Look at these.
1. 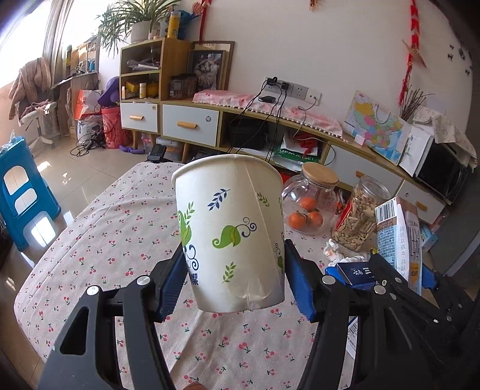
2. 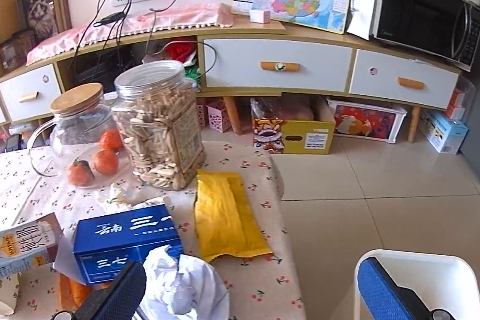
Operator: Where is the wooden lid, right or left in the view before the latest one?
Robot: right
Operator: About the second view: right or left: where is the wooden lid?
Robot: left
